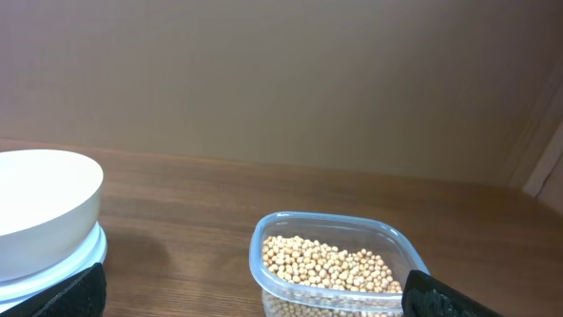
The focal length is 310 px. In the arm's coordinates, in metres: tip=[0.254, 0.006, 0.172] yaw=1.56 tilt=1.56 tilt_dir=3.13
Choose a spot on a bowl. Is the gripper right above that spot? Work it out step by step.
Bowl: at (27, 190)
Where the gripper would land: below the image
Error right in the image ≈ -0.260 m
Error up in the image ≈ 0.239 m
Image right, in the arm's axes = (cos(yaw), sin(yaw)) = (cos(1.56), sin(1.56)) = (0.011, 1.000)
Image up, in the arm's axes = (-sin(yaw), cos(yaw)) = (-1.000, 0.011)
Move = error right × image right + error up × image up = -0.260 × (0.011, 1.000) + 0.239 × (-1.000, 0.011) = (-0.242, -0.257) m
Goal = tip + move = (0.254, 0.006) + (-0.242, -0.257) = (0.012, -0.251) m
Length of the move = √((-0.242)² + (-0.257)²) = 0.353 m
Lined up (within 0.02 m)? 0.353 ≥ 0.02, so no
